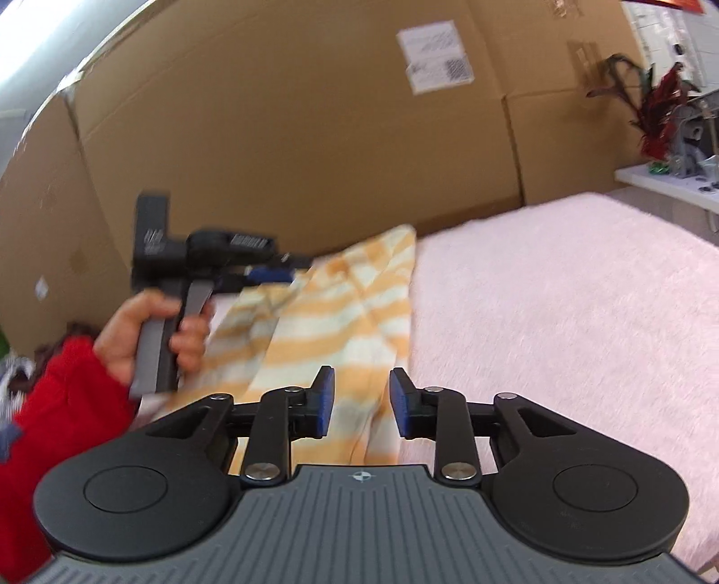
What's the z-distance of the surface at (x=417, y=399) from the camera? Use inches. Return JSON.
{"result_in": 3.8}
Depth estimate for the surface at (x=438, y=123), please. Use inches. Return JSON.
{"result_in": 15.0}
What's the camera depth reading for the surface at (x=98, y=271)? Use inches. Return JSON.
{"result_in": 19.8}
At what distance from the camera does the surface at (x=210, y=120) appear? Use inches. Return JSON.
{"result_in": 14.9}
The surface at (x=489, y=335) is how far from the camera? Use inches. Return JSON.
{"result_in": 8.1}
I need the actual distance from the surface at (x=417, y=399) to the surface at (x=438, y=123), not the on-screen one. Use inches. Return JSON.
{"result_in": 15.2}
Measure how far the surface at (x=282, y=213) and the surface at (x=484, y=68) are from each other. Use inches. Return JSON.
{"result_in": 13.4}
